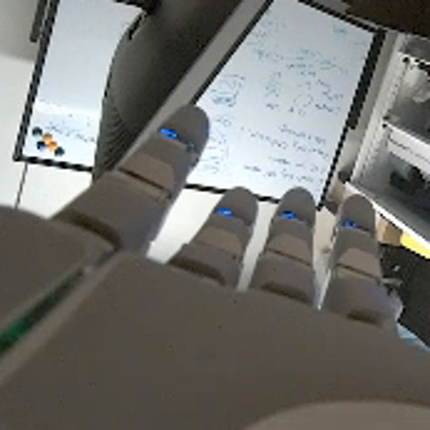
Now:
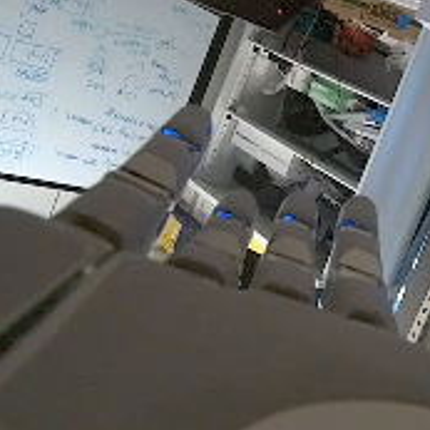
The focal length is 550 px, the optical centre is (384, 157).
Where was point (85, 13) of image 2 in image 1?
[262, 43]
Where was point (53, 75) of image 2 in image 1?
[239, 99]
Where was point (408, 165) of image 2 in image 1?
out of view
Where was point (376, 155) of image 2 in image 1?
out of view
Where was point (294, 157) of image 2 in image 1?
out of view
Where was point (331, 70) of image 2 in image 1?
out of view
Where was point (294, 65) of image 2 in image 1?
out of view
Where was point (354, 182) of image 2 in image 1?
out of view
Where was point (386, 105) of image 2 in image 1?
out of view
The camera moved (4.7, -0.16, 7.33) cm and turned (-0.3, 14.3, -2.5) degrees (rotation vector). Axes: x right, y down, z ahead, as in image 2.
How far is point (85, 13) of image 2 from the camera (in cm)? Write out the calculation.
Same point in image 1: (262, 43)
Lens distortion: small, but non-square pixels can throw off triangulation
Depth: about 176.7 cm
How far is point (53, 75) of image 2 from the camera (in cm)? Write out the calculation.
Same point in image 1: (239, 99)
Lens distortion: small, but non-square pixels can throw off triangulation
Depth: about 176.0 cm
